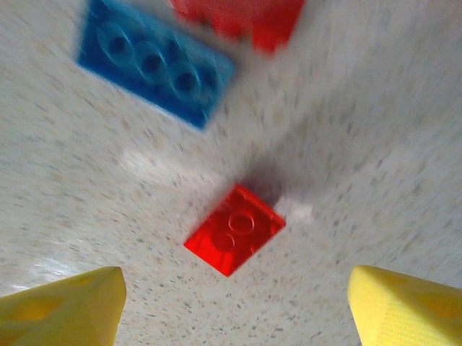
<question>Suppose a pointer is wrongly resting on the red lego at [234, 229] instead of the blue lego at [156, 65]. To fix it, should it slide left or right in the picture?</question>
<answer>Left.</answer>
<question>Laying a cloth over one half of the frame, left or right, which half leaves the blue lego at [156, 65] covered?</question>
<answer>Left.</answer>
